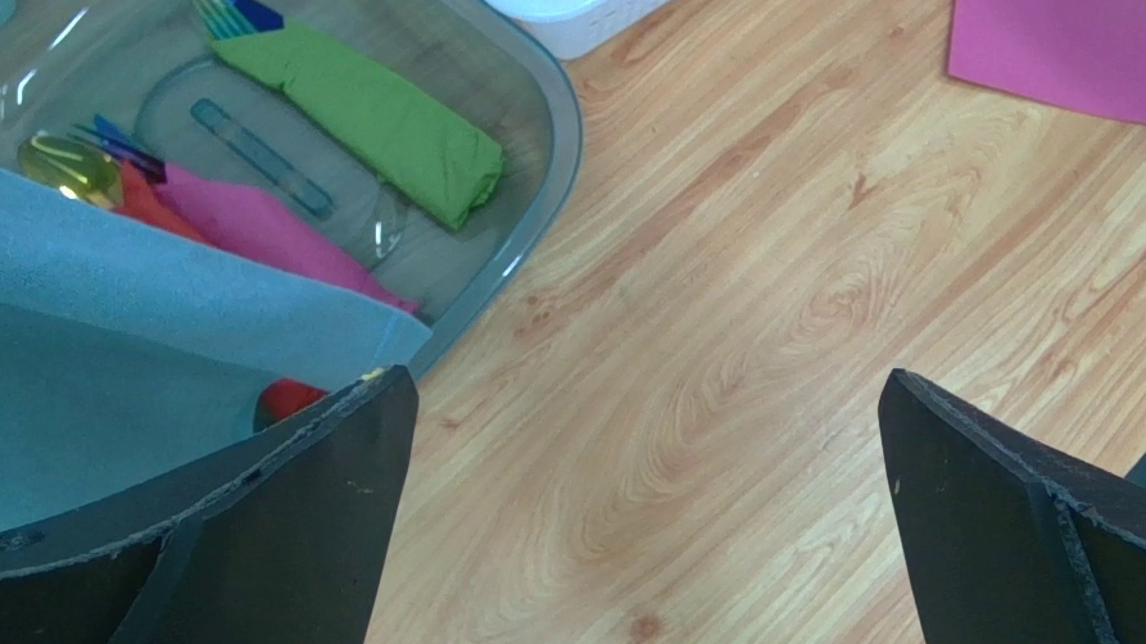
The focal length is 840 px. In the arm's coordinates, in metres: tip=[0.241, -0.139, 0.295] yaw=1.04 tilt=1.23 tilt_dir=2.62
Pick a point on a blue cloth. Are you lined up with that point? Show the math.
Blue cloth: at (54, 345)
Spot straight below the gripper: (658, 524)
Offset right in the image ~ -0.153 m
Offset up in the image ~ 0.023 m
Image right, in the arm's axes = (cos(yaw), sin(yaw)) = (cos(1.04), sin(1.04)) = (0.506, 0.862)
Image up, in the arm's axes = (-sin(yaw), cos(yaw)) = (-0.862, 0.506)
Move = offset right * image right + offset up * image up = -0.153 * (0.506, 0.862) + 0.023 * (-0.862, 0.506) = (-0.097, -0.120) m
Goal = tip + move = (0.241, -0.139) + (-0.097, -0.120) = (0.144, -0.259) m
Length of the move = sqrt((-0.097)**2 + (-0.120)**2) = 0.154 m
Lined up (within 0.02 m)? 0.154 >= 0.02, so no
